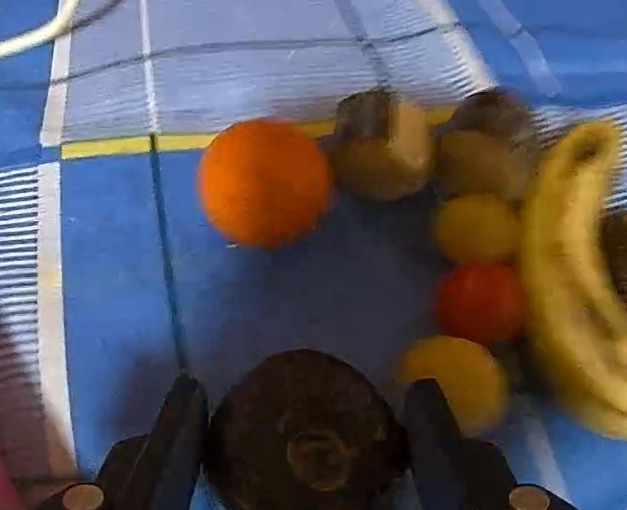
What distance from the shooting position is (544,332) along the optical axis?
0.483 feet

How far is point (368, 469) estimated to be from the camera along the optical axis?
10.0cm

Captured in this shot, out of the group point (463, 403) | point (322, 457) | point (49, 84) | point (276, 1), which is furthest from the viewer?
point (276, 1)

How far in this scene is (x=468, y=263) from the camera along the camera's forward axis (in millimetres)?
156

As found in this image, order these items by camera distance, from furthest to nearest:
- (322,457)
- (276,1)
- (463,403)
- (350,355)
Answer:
(276,1), (350,355), (463,403), (322,457)

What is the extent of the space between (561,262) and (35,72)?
21.0 centimetres

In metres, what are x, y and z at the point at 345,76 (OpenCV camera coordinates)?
(0.013, -0.072, 0.214)

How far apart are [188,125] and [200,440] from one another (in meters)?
0.123

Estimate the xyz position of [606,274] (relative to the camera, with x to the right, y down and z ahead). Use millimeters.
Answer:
(90, 6, 153)

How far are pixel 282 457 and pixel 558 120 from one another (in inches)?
7.23

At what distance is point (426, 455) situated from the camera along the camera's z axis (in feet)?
0.311

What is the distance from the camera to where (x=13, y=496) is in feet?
0.388

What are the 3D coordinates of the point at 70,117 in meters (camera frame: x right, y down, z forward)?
(-0.090, -0.051, 0.188)

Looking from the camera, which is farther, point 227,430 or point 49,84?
point 49,84

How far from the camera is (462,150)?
0.558 feet

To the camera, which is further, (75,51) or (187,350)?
(75,51)

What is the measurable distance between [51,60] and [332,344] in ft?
0.542

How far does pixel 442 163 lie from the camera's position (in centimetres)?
17.5

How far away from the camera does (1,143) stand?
0.178 m

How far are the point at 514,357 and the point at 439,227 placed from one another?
0.047 metres

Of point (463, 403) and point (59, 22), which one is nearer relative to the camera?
point (463, 403)

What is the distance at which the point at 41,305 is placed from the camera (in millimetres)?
150
